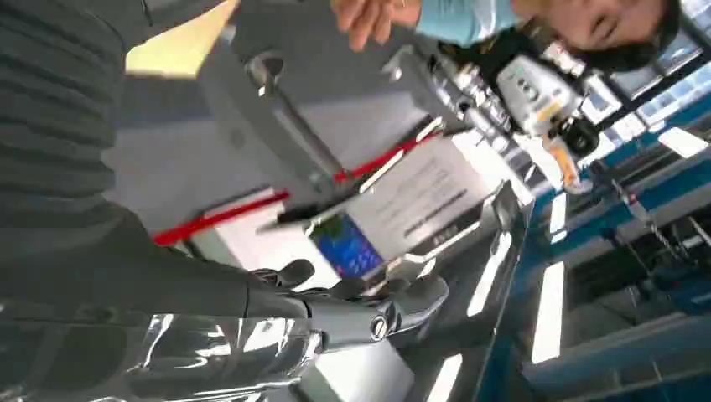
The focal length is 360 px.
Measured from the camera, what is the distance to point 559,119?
1781 millimetres

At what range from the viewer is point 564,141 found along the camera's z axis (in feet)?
5.970

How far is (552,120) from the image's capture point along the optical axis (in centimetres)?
178.9
